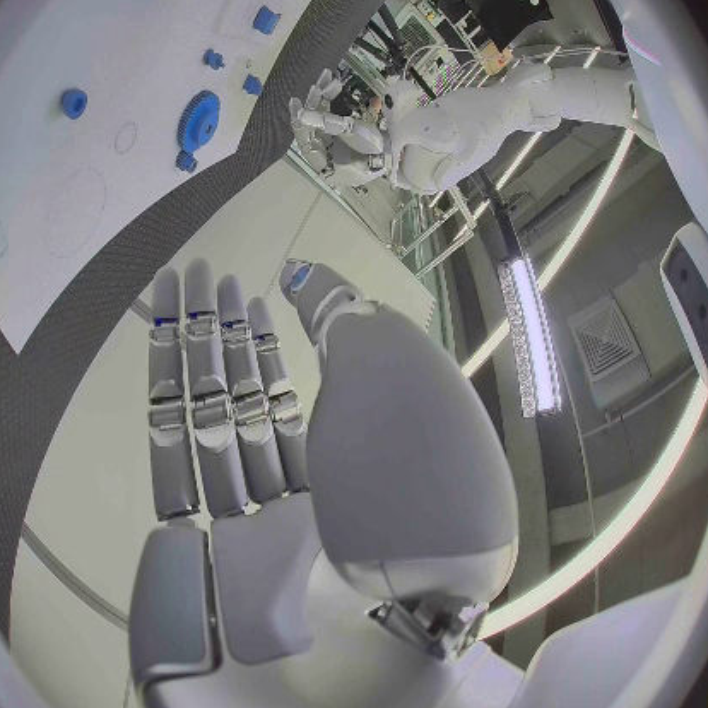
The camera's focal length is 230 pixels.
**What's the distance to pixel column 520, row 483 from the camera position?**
Around 1.60 m.

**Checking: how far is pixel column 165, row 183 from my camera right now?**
Around 0.19 m.

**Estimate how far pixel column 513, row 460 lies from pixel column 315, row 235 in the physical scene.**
Around 2.14 m.

